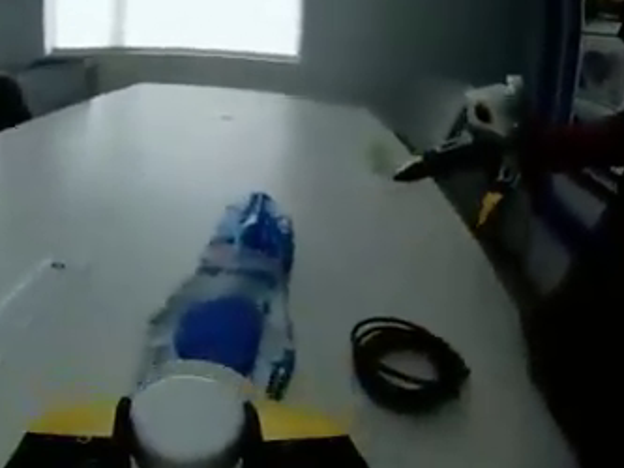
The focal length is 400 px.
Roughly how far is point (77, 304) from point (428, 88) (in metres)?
2.133

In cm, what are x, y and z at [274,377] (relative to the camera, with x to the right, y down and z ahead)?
(-2.7, 12.0, 31.7)

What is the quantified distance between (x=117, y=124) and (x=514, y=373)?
1021 millimetres

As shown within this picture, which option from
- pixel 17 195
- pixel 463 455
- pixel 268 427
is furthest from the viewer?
pixel 17 195

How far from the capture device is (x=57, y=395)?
0.849 ft

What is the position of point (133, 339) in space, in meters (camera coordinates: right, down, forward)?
(-0.161, 0.102, 0.334)

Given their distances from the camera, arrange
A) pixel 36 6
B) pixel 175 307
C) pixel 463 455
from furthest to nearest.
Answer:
pixel 36 6 → pixel 175 307 → pixel 463 455

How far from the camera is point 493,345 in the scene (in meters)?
0.397

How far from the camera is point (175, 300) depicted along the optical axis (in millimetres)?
386

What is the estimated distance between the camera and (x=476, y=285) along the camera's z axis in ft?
1.608

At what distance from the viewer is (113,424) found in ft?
0.270

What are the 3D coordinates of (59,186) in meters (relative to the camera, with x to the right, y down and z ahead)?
(-0.431, -0.081, 0.580)

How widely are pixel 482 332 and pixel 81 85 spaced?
2.461 m

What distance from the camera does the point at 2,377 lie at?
0.253 m

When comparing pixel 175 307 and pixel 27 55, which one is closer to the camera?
pixel 175 307

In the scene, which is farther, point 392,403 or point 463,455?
point 392,403

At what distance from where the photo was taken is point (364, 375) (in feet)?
1.131

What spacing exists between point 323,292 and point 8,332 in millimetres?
338

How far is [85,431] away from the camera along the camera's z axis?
0.249 ft

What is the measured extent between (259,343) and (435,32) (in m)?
2.160

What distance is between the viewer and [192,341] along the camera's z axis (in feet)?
1.087

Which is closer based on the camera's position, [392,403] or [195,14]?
[392,403]

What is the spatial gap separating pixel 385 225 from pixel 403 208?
0.079m
